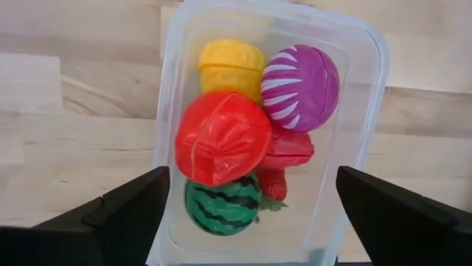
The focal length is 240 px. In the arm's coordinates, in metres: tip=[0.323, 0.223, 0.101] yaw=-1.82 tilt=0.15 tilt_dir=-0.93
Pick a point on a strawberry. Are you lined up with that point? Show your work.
Strawberry: pixel (273, 182)
Spot straight below the gripper: (247, 153)
Error right in the image ≈ 0.028 m
Error up in the image ≈ -0.041 m
Image right, in the arm's axes = (cos(yaw), sin(yaw)) = (cos(-1.82), sin(-1.82)) = (-0.247, -0.969)
Image up, in the arm's axes = (-sin(yaw), cos(yaw)) = (0.969, -0.247)
Move = error right * image right + error up * image up = 0.028 * (-0.247, -0.969) + (-0.041) * (0.969, -0.247) = (-0.047, -0.017) m
New position = tip + move = (0.323, 0.223) + (-0.047, -0.017) = (0.276, 0.206) m
Distance to move = sqrt((-0.047)^2 + (-0.017)^2) = 0.050 m
Lined up (within 0.02 m)? 0.050 >= 0.02, so no
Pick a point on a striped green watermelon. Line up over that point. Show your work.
Striped green watermelon: pixel (222, 206)
Spot straight below the gripper: (247, 153)
Error right in the image ≈ -0.015 m
Error up in the image ≈ -0.047 m
Image right, in the arm's axes = (cos(yaw), sin(yaw)) = (cos(-1.82), sin(-1.82)) = (-0.247, -0.969)
Image up, in the arm's axes = (-sin(yaw), cos(yaw)) = (0.969, -0.247)
Move = error right * image right + error up * image up = -0.015 * (-0.247, -0.969) + (-0.047) * (0.969, -0.247) = (-0.042, 0.026) m
New position = tip + move = (0.323, 0.223) + (-0.042, 0.026) = (0.281, 0.249) m
Distance to move = sqrt((-0.042)^2 + 0.026^2) = 0.049 m
Already lined up (within 0.02 m)? 0.049 >= 0.02, so no
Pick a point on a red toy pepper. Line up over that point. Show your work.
Red toy pepper: pixel (223, 134)
Spot straight below the gripper: (247, 153)
Error right in the image ≈ -0.014 m
Error up in the image ≈ 0.011 m
Image right, in the arm's axes = (cos(yaw), sin(yaw)) = (cos(-1.82), sin(-1.82)) = (-0.247, -0.969)
Image up, in the arm's axes = (-sin(yaw), cos(yaw)) = (0.969, -0.247)
Move = error right * image right + error up * image up = -0.014 * (-0.247, -0.969) + 0.011 * (0.969, -0.247) = (0.014, 0.011) m
New position = tip + move = (0.323, 0.223) + (0.014, 0.011) = (0.337, 0.234) m
Distance to move = sqrt(0.014^2 + 0.011^2) = 0.018 m
Already lined up (within 0.02 m)? 0.018 < 0.02, so yes
